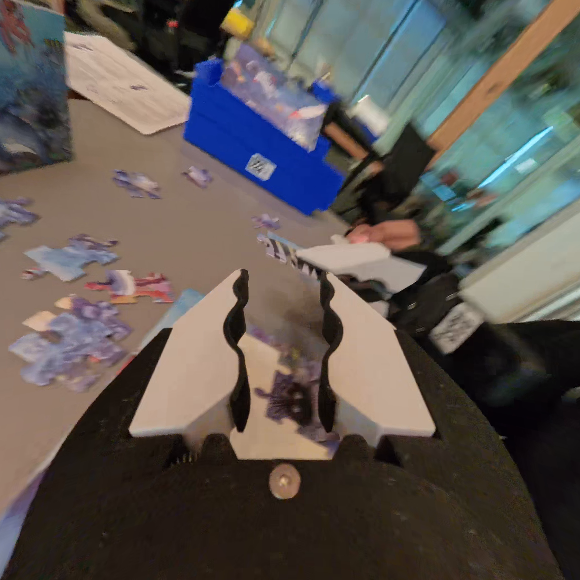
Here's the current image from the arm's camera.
The depth at point column 544, row 263 is two hundred fifty-one centimetres.
Between point column 482, row 97 and point column 537, row 555, the one more in the foreground is point column 537, row 555.
Judging by eye, point column 20, row 8 is nineteen centimetres from the camera.
Comparing how far point column 537, row 315 and point column 393, row 501 are from the camera, the farther is point column 537, row 315.
Judging by eye, point column 274, row 401 is twenty-two centimetres from the camera.
As the crow flies, point column 544, row 263 to point column 274, row 401 is three hundred thirty-three centimetres.
